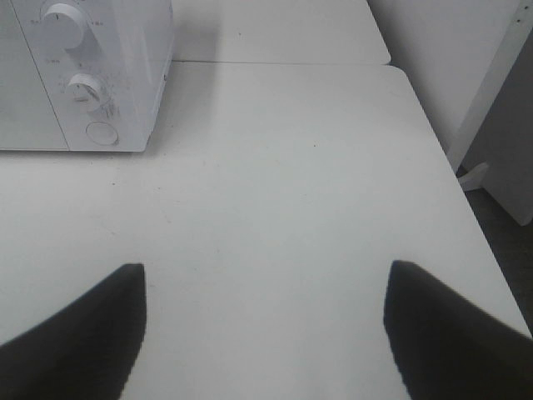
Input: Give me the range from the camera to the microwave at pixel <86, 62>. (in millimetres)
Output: 433 mm
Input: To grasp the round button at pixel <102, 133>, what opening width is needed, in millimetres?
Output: 35 mm
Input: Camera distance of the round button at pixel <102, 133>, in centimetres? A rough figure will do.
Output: 50 cm
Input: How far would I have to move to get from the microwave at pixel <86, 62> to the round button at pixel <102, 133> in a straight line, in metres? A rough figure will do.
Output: 0.09 m
